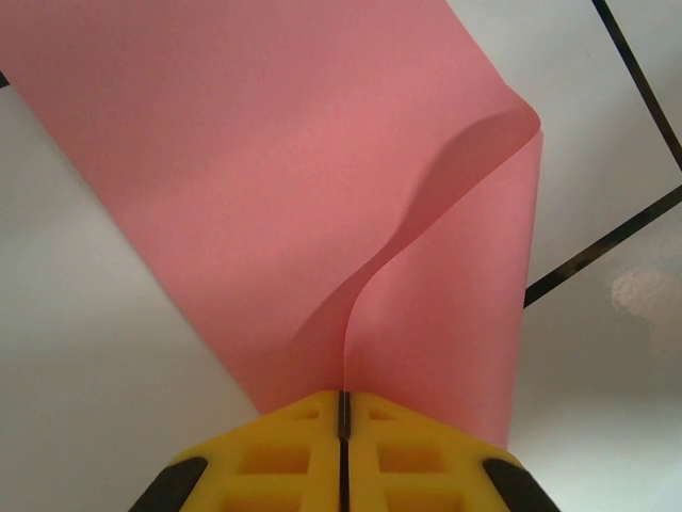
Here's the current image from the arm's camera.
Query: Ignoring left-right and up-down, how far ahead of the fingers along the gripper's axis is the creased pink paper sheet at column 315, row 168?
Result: roughly 2.8 cm
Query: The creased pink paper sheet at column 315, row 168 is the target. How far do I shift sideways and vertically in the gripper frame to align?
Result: 0.7 cm to the left, then 4.8 cm up
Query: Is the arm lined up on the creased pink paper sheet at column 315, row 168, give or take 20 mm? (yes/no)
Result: no
